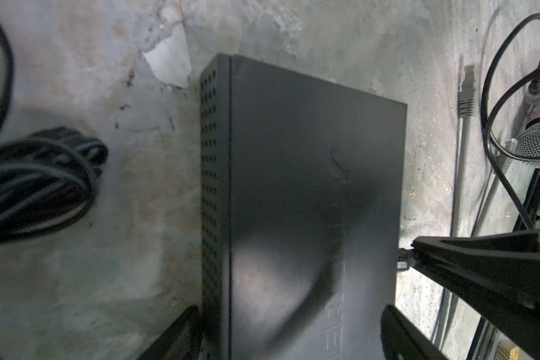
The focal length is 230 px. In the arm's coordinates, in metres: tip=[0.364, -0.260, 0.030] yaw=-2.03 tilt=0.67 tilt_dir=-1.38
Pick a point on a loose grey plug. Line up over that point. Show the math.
Loose grey plug: at (467, 90)
Spot straight below the gripper: (289, 317)
Gap right in the image ≈ 0.202 m
Gap up in the image ≈ 0.118 m
Image right, in the arm's axes = (cos(yaw), sin(yaw)) = (cos(-2.03), sin(-2.03)) = (-0.443, -0.896)
Image up, in the arm's axes = (-sin(yaw), cos(yaw)) = (0.896, -0.443)
Move = gap right × image right + gap up × image up = 0.202 × (-0.443, -0.896) + 0.118 × (0.896, -0.443) = (0.016, -0.233) m
Target = tip + move = (0.364, -0.260) + (0.016, -0.233) = (0.380, -0.493) m
Length of the move = √(0.016² + (-0.233)²) = 0.234 m
Lined up before the move (within 0.02 m)? 0.234 ≥ 0.02, so no
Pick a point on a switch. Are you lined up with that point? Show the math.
Switch: at (306, 183)
Spot straight below the gripper: (289, 317)
Gap right in the image ≈ 0.005 m
Gap up in the image ≈ 0.051 m
Image right, in the arm's axes = (cos(yaw), sin(yaw)) = (cos(-2.03), sin(-2.03)) = (-0.443, -0.896)
Image up, in the arm's axes = (-sin(yaw), cos(yaw)) = (0.896, -0.443)
Move = gap right × image right + gap up × image up = 0.005 × (-0.443, -0.896) + 0.051 × (0.896, -0.443) = (0.043, -0.027) m
Target = tip + move = (0.364, -0.260) + (0.043, -0.027) = (0.407, -0.287) m
Length of the move = √(0.043² + (-0.027)²) = 0.051 m
Lined up (within 0.02 m)? 0.051 ≥ 0.02, so no
